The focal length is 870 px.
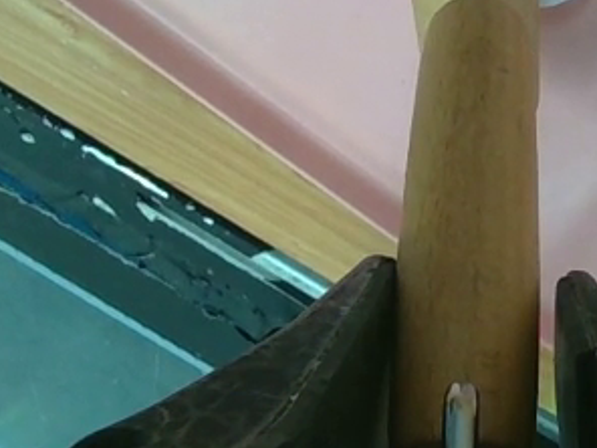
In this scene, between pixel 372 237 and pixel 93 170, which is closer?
pixel 372 237

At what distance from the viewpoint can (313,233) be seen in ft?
1.181

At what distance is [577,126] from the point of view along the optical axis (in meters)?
0.249

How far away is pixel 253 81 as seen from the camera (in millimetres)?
315

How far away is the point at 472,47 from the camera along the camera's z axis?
0.157m

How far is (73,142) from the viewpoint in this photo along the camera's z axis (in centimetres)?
40.5

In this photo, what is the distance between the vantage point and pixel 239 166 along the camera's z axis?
0.354m

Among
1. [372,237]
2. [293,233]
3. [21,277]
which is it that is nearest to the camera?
[372,237]

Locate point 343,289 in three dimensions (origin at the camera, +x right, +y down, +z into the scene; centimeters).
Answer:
(0.7, 1.0, 13.4)

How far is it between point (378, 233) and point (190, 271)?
0.410ft

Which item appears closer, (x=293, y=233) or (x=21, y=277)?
(x=293, y=233)

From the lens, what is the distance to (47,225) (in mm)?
466

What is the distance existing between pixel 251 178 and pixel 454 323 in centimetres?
23.4

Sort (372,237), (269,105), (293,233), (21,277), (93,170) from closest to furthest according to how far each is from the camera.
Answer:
(269,105), (372,237), (293,233), (93,170), (21,277)

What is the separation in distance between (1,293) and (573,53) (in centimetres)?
41.3

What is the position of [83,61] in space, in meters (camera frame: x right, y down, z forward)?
(-0.080, -0.063, 0.360)

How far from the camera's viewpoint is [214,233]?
0.401m

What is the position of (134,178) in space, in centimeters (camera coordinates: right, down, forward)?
(-6.8, -2.0, 40.1)

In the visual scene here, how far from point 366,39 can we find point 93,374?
364 millimetres

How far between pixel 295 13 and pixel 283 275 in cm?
14.5

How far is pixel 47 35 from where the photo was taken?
0.362 m

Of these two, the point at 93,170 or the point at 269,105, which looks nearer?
the point at 269,105

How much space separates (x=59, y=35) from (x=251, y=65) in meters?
0.090
